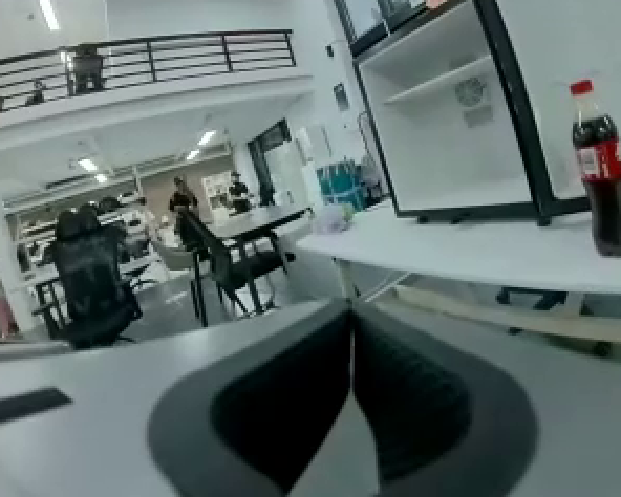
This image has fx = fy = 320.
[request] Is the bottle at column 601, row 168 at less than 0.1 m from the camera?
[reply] Nope
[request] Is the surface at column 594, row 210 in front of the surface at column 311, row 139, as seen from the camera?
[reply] Yep
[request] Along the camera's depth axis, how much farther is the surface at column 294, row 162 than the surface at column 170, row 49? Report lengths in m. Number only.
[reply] 1.52
